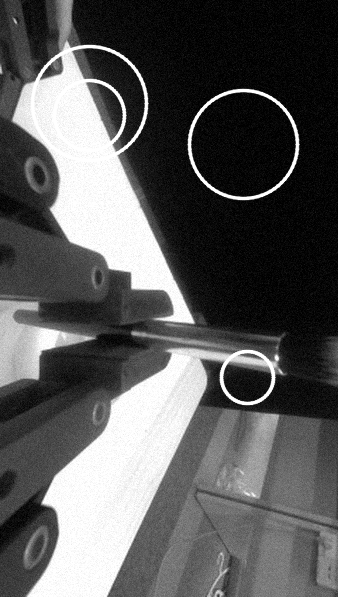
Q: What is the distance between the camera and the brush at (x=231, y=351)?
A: 7.0 centimeters
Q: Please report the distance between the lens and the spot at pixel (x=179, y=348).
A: 8.0 centimeters
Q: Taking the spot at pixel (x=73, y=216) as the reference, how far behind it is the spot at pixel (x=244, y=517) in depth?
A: 115.5 centimeters
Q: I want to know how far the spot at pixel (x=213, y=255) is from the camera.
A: 106.9 centimeters
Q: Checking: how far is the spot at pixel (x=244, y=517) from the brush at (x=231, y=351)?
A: 183.3 centimeters
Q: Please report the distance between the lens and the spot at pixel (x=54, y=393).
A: 6.8 centimeters
